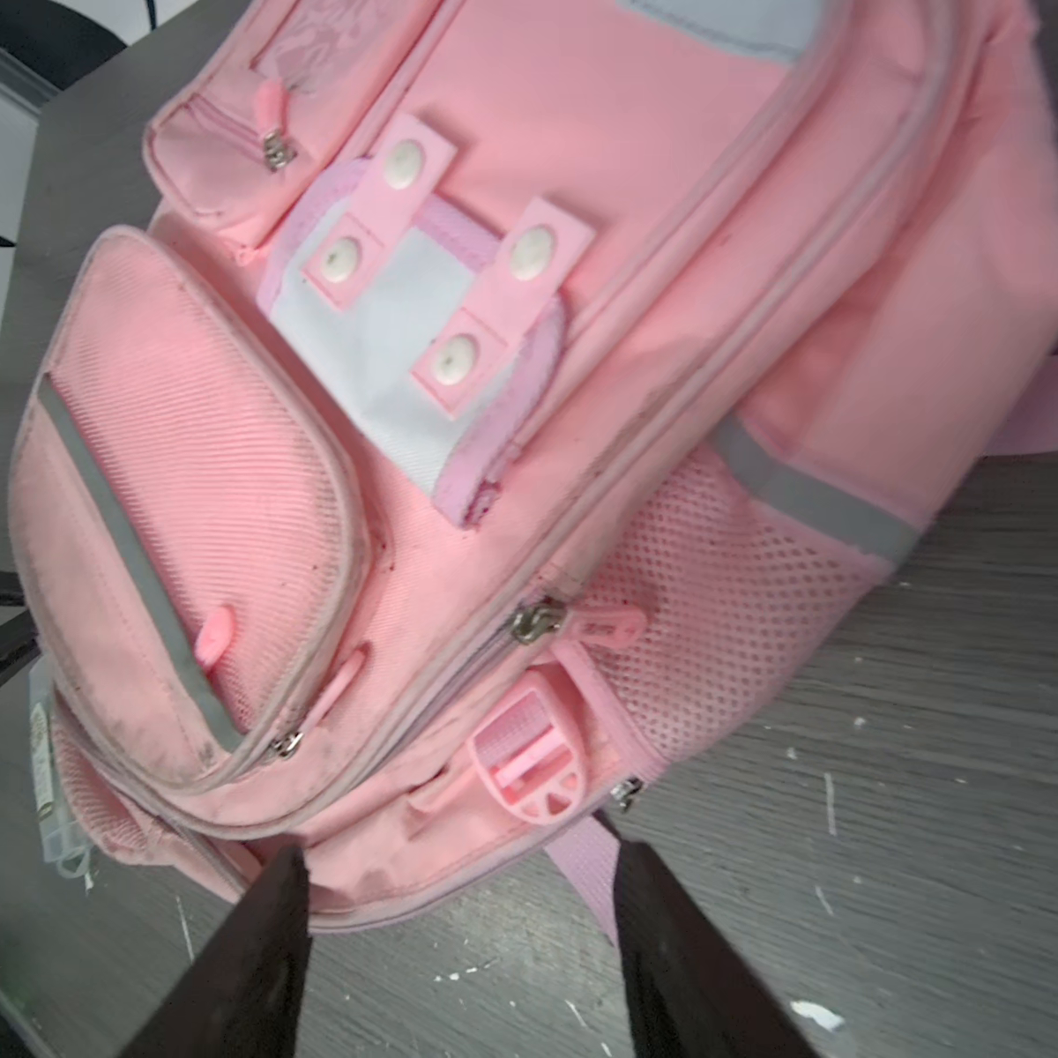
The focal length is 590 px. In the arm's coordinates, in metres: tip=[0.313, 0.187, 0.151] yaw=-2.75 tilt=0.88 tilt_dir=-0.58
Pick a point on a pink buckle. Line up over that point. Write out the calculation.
Pink buckle: pixel (527, 741)
Spot straight below the gripper: (461, 871)
Offset right in the picture ≈ -0.032 m, ignoring height (the point only appears right of the landing spot because of the viewpoint)
Offset up in the picture ≈ 0.010 m
Picture right, in the arm's axes = (cos(yaw), sin(yaw)) = (cos(-2.75), sin(-2.75)) = (-0.924, -0.382)
Picture up, in the arm's axes = (-sin(yaw), cos(yaw)) = (0.382, -0.924)
Move = offset right × picture right + offset up × picture up = -0.032 × (-0.924, -0.382) + 0.010 × (0.382, -0.924) = (0.033, 0.003) m
Target = tip + move = (0.313, 0.187) + (0.033, 0.003) = (0.346, 0.190) m
Length of the move = √(0.033² + 0.003²) = 0.033 m
Already lined up (within 0.02 m)? 0.033 ≥ 0.02, so no
